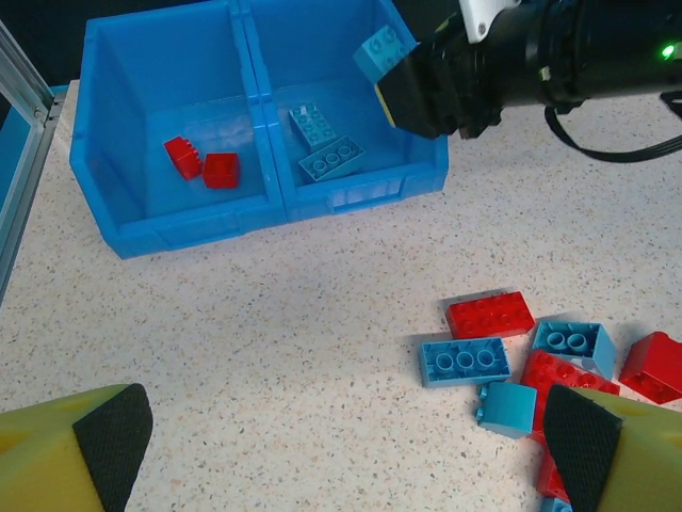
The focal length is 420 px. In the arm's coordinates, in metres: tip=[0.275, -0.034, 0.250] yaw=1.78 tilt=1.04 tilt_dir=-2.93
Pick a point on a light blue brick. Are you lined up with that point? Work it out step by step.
Light blue brick: pixel (586, 346)
Spot straight below the gripper: (347, 484)
Error right in the image ≈ 0.182 m
Error up in the image ≈ 0.092 m
Image right, in the arm's axes = (cos(yaw), sin(yaw)) = (cos(1.78), sin(1.78)) = (-0.208, 0.978)
Image up, in the arm's axes = (-sin(yaw), cos(yaw)) = (-0.978, -0.208)
Move = error right * image right + error up * image up = 0.182 * (-0.208, 0.978) + 0.092 * (-0.978, -0.208) = (-0.128, 0.159) m
Target = tip + move = (0.275, -0.034) + (-0.128, 0.159) = (0.147, 0.125) m
Length of the move = sqrt((-0.128)^2 + 0.159^2) = 0.204 m
Lined up (within 0.02 m)? 0.204 >= 0.02, so no
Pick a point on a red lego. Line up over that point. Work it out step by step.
Red lego: pixel (652, 370)
Spot straight below the gripper: (347, 484)
Error right in the image ≈ 0.224 m
Error up in the image ≈ 0.073 m
Image right, in the arm's axes = (cos(yaw), sin(yaw)) = (cos(1.78), sin(1.78)) = (-0.208, 0.978)
Image up, in the arm's axes = (-sin(yaw), cos(yaw)) = (-0.978, -0.208)
Move = error right * image right + error up * image up = 0.224 * (-0.208, 0.978) + 0.073 * (-0.978, -0.208) = (-0.118, 0.204) m
Target = tip + move = (0.275, -0.034) + (-0.118, 0.204) = (0.157, 0.170) m
Length of the move = sqrt((-0.118)^2 + 0.204^2) = 0.236 m
Already lined up (within 0.02 m)? 0.236 >= 0.02, so no
